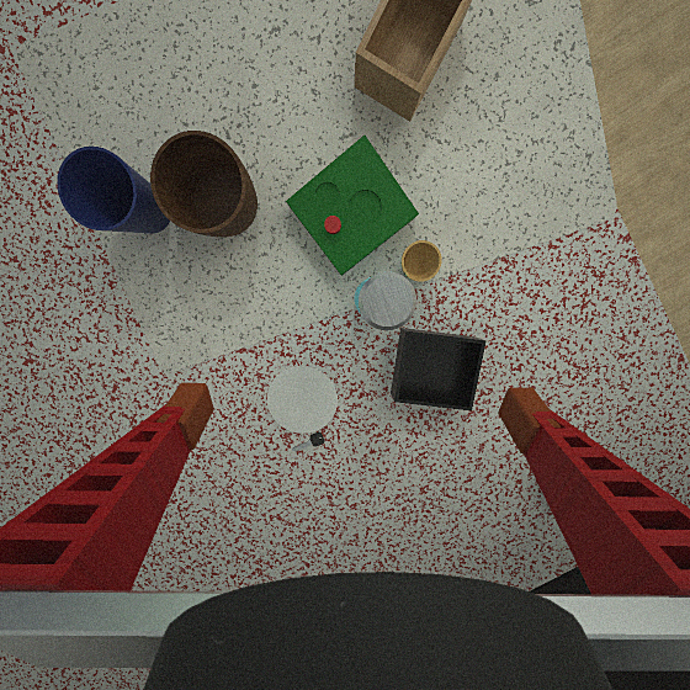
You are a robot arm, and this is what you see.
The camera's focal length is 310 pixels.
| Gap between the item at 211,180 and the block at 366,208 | 0.035 m |
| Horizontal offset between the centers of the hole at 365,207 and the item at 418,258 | 0.092 m |
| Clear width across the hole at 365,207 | 0.040 m |
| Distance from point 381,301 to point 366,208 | 0.155 m |
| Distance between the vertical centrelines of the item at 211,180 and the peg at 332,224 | 0.140 m |
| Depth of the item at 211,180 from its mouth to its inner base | 0.068 m |
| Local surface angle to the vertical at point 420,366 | 90 deg |
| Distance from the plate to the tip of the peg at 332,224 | 0.010 m |
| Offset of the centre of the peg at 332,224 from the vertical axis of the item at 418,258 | 0.113 m |
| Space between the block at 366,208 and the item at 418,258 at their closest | 0.023 m |
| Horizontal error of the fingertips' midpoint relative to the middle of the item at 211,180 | 0.214 m |
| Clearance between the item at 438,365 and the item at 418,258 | 0.061 m |
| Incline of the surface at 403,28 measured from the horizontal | 0 deg |
